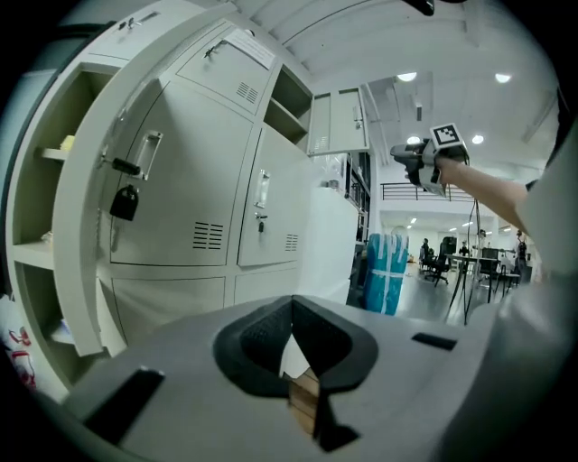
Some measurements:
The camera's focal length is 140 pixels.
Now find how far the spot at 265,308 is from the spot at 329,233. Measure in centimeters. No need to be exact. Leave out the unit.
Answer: 55
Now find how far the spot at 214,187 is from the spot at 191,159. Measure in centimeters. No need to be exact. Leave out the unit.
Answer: 8
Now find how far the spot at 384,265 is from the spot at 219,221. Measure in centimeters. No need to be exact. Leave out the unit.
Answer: 152
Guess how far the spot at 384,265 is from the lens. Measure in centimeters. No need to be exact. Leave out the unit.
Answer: 122
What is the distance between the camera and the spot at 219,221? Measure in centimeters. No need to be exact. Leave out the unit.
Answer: 31
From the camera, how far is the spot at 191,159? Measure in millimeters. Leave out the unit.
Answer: 243
